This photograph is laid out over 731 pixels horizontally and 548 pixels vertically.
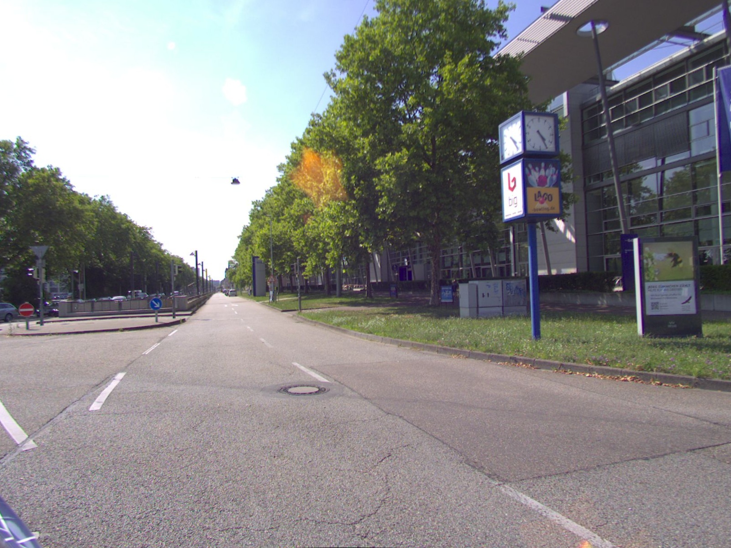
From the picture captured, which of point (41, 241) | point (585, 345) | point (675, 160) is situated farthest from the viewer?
point (41, 241)

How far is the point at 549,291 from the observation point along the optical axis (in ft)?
91.6

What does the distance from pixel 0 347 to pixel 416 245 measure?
1950 cm

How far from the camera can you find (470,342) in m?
10.8

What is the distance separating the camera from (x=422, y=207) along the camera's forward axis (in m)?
21.6

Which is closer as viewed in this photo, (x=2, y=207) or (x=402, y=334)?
(x=402, y=334)

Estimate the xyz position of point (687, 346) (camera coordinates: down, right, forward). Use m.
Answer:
(1.38, 6.32, 9.17)

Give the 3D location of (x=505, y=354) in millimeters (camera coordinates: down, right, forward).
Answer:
(1620, 2881, 9540)

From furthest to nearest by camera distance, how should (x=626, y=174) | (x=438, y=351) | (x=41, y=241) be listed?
(x=41, y=241) → (x=626, y=174) → (x=438, y=351)

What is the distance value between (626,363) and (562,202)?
4287 mm

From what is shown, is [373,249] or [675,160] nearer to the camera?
[373,249]

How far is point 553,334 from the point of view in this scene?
11592 millimetres

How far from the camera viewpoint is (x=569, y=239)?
41334 mm

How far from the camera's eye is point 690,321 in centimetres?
1116

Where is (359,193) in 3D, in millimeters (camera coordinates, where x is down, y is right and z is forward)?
(-3534, -270, 20659)

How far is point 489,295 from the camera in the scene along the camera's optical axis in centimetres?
1926

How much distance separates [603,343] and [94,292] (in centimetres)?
8626

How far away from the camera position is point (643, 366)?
768 centimetres

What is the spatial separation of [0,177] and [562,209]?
51318 millimetres

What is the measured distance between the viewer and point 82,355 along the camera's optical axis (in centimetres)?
1141

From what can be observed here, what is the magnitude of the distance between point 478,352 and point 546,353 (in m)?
1.33

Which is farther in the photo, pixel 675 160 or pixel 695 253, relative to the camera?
pixel 675 160

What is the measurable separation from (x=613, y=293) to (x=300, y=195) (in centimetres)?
3063
